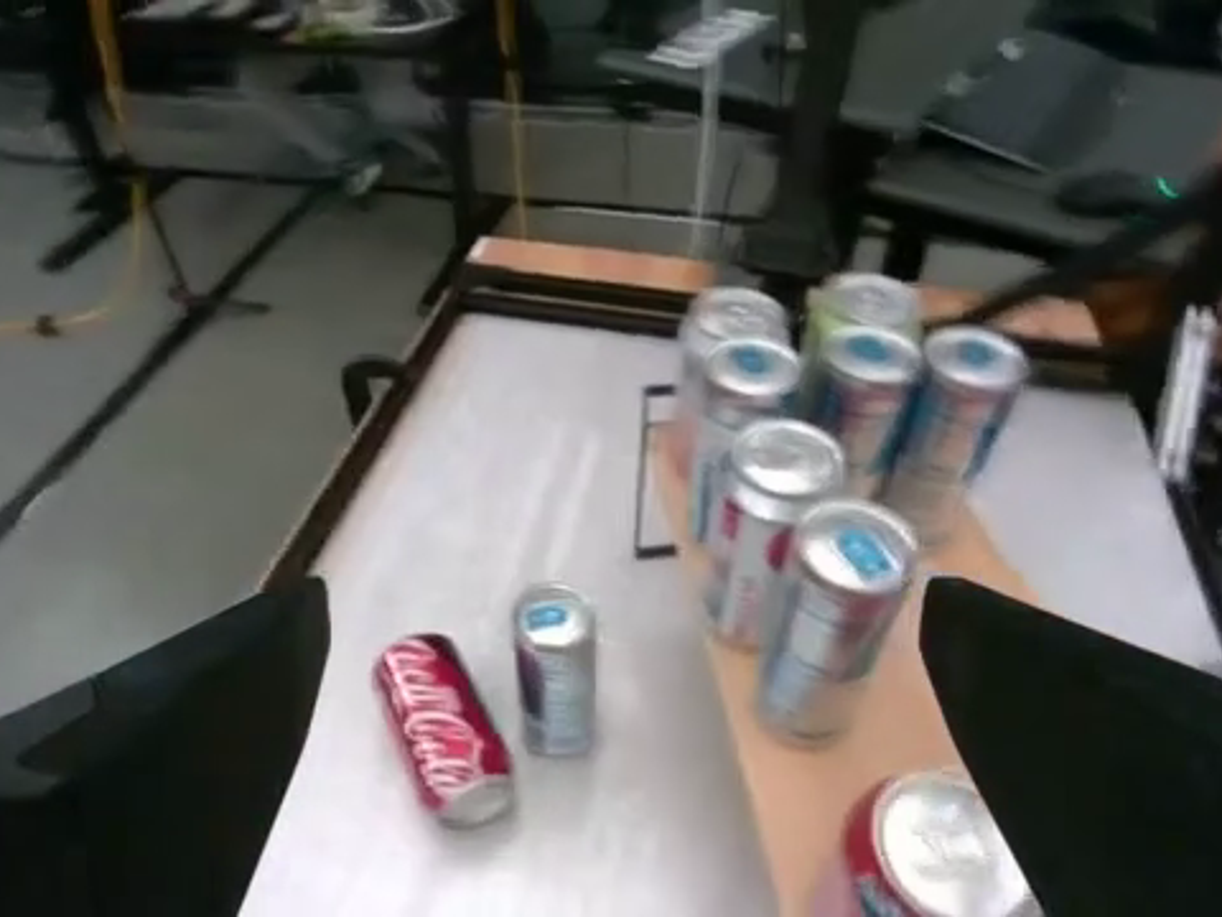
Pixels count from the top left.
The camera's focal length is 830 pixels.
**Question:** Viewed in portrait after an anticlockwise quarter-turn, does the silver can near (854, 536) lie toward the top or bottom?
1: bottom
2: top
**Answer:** 2: top

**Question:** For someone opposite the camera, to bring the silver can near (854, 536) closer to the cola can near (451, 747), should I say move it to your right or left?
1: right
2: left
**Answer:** 1: right

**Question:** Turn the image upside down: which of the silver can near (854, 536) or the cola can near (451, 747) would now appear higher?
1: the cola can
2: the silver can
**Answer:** 1: the cola can

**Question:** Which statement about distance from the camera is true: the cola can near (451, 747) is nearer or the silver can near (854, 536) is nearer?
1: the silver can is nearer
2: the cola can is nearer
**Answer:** 1: the silver can is nearer

